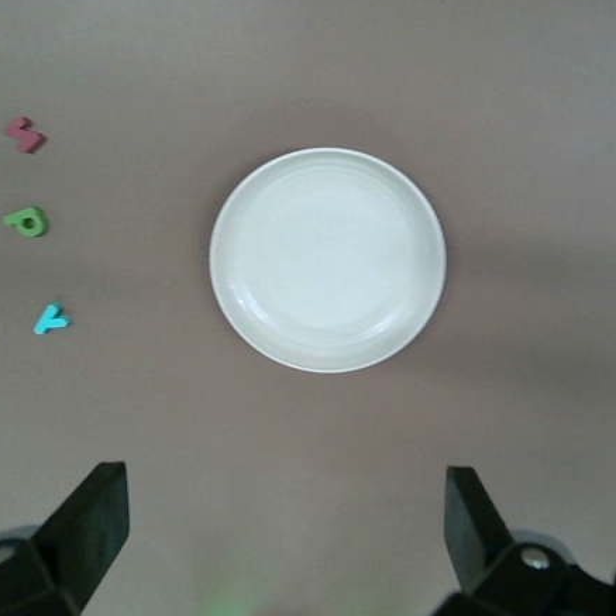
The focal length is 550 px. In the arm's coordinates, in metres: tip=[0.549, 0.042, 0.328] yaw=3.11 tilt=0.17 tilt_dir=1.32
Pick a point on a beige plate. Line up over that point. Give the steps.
Beige plate: pixel (329, 260)
Spot straight below the gripper: (325, 242)
Error right in the picture ≈ 0.003 m
Error up in the picture ≈ -0.016 m
Picture right, in the arm's axes = (cos(yaw), sin(yaw)) = (cos(3.11), sin(3.11)) = (-1.000, 0.032)
Picture up, in the arm's axes = (-sin(yaw), cos(yaw)) = (-0.032, -1.000)
Move = error right * picture right + error up * picture up = 0.003 * (-1.000, 0.032) + (-0.016) * (-0.032, -1.000) = (-0.002, 0.016) m
Goal = tip + move = (0.549, 0.042) + (-0.002, 0.016) = (0.547, 0.058) m
Distance to move = sqrt((-0.002)^2 + 0.016^2) = 0.016 m
Lined up before the move (within 0.02 m)? 0.016 < 0.02, so yes
